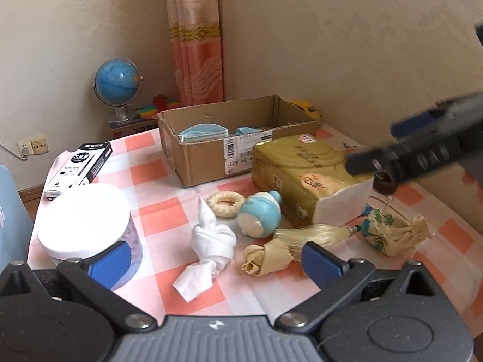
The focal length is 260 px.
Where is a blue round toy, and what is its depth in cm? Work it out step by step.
Position in the image: (259, 215)
Opposite edges: (259, 192), (259, 237)
Apparent span = 237 - 192 = 45 px
Physical span ≈ 4.7 cm
Distance from the camera = focal length * physical span / apparent span = 260 * 4.7 / 45 = 27.2 cm
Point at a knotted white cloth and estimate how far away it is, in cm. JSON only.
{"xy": [214, 241], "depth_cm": 24.1}
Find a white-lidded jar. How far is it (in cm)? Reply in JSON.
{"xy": [88, 224], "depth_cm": 21.7}
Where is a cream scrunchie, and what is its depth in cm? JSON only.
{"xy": [228, 212], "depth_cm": 30.6}
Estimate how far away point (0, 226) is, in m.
0.57
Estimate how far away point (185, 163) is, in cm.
33.9
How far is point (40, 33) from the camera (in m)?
0.87
